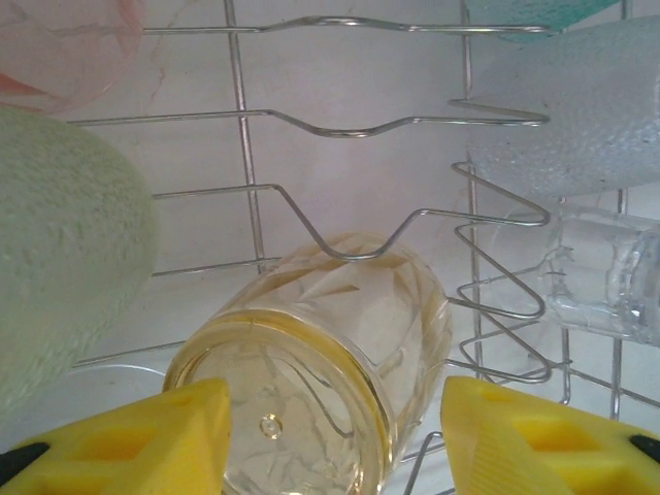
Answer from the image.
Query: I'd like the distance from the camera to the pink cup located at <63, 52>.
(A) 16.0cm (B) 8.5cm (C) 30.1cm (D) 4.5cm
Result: A
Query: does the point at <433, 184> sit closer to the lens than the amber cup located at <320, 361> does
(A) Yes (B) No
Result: B
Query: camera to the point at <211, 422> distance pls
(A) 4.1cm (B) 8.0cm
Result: B
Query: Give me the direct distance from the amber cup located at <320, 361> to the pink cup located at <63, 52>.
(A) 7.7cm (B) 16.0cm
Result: B
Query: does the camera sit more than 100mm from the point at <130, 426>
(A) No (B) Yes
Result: A
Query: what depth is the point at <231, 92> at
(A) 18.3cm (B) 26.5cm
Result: A
